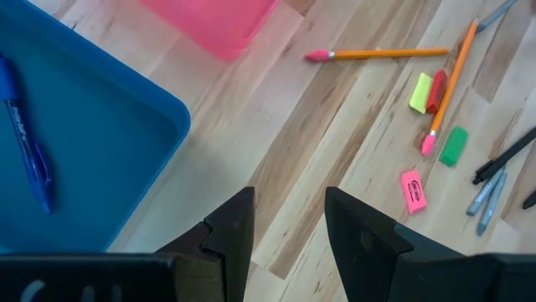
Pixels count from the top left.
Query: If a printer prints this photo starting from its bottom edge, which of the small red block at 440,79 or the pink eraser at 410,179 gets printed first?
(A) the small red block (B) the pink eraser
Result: (B) the pink eraser
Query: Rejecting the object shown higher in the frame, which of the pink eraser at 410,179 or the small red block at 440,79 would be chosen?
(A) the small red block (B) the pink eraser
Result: (B) the pink eraser
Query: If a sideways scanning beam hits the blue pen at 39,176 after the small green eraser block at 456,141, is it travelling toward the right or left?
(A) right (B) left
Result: (B) left
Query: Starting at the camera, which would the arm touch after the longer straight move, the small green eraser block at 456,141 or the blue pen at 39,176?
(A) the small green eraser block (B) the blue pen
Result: (A) the small green eraser block
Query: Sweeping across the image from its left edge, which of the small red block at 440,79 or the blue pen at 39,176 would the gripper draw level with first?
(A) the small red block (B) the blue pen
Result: (B) the blue pen
